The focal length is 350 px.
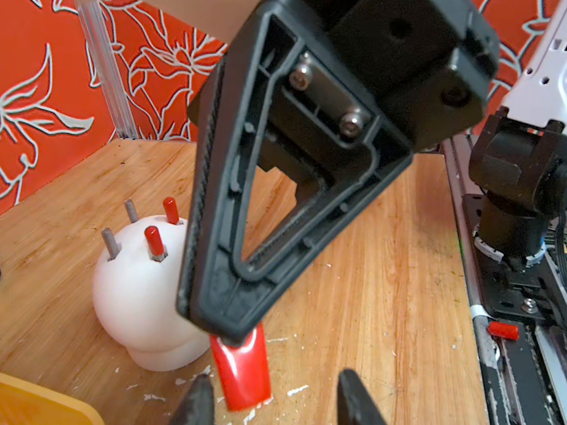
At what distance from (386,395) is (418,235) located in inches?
8.32

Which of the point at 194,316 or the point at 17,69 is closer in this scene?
the point at 194,316

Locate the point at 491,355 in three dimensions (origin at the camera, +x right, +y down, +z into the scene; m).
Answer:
(0.187, 0.120, 0.332)

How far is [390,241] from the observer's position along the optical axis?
0.457 meters

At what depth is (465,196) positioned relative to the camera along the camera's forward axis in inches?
20.06

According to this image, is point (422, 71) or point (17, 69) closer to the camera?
point (422, 71)

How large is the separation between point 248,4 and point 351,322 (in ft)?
1.022

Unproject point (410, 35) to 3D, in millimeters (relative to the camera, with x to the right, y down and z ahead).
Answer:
(38, -50, 104)

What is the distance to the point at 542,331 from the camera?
34.5 cm

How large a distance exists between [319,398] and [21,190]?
67.4 centimetres

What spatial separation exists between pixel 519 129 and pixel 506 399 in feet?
0.754

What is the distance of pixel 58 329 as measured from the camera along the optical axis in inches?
15.05

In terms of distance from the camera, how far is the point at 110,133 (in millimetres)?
874

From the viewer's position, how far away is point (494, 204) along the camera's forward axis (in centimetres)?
39.1

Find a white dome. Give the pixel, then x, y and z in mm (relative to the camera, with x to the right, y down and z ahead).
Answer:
(143, 298), at (-111, 63, 277)

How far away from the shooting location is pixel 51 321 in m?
0.394

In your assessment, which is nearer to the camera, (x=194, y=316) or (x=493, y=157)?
(x=194, y=316)

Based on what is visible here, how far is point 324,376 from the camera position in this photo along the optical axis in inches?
12.68
